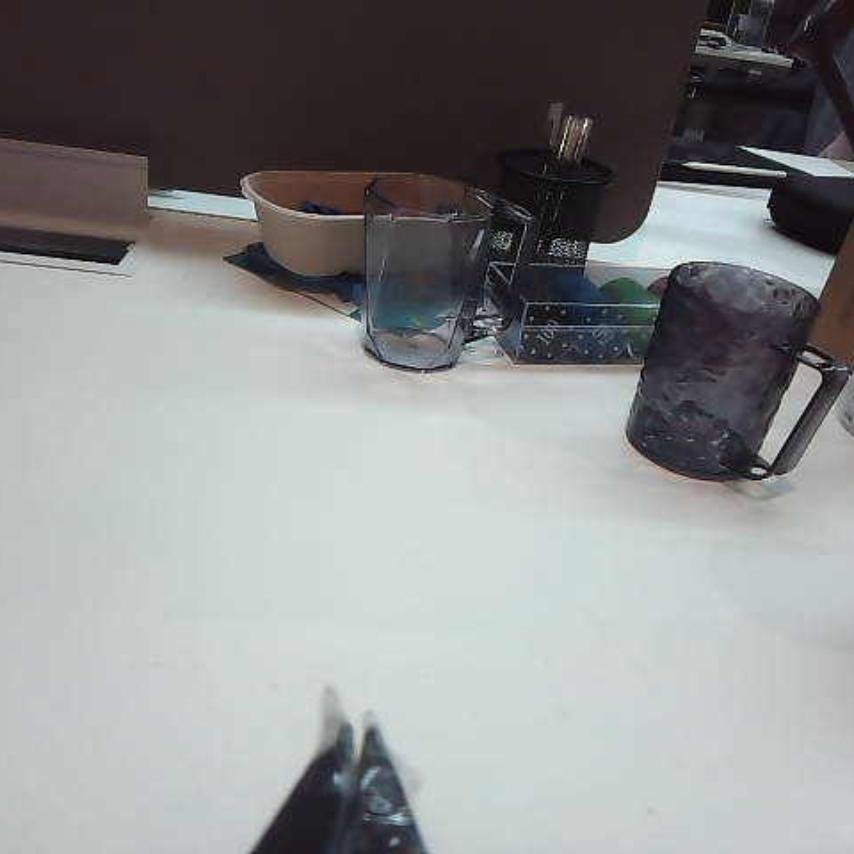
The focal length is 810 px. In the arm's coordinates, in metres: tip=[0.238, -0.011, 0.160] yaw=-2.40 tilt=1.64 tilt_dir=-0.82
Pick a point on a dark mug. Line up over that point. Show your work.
Dark mug: at (721, 372)
Going straight down, the gripper lands: below the image
Offset right in the image ≈ 0.158 m
Offset up in the image ≈ 0.303 m
Image right, in the arm's axes = (cos(yaw), sin(yaw)) = (cos(-2.40), sin(-2.40)) = (-0.737, -0.675)
Image up, in the arm's axes = (-sin(yaw), cos(yaw)) = (0.675, -0.737)
Move = offset right * image right + offset up * image up = 0.158 * (-0.737, -0.675) + 0.303 * (0.675, -0.737) = (0.088, -0.330) m
New position = tip + move = (0.238, -0.011) + (0.088, -0.330) = (0.326, -0.341) m
Length of the move = sqrt(0.088^2 + (-0.330)^2) = 0.342 m
Lined up to begin with (within 0.02 m)? 0.342 >= 0.02, so no
